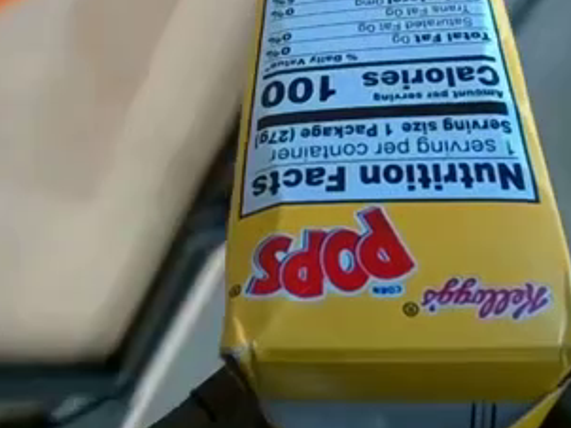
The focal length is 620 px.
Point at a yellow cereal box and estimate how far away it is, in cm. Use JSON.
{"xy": [403, 294], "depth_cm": 6.9}
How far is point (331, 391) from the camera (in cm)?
7.1
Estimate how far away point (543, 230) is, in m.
0.071
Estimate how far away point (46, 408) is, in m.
0.378
